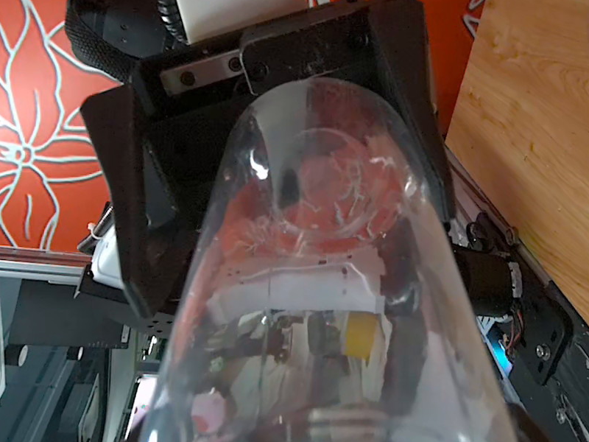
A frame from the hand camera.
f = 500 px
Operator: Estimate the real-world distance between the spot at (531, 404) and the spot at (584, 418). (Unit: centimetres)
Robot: Somewhere around 7.2 cm.
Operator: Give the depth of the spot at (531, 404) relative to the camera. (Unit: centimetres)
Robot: Looks like 49.5 cm.
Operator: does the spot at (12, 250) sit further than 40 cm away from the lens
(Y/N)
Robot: Y
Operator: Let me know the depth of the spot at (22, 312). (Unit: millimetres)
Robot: I'd say 989 mm.
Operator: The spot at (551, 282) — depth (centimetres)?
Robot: 47.5 cm, roughly.
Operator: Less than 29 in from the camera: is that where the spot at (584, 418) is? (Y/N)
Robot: Y
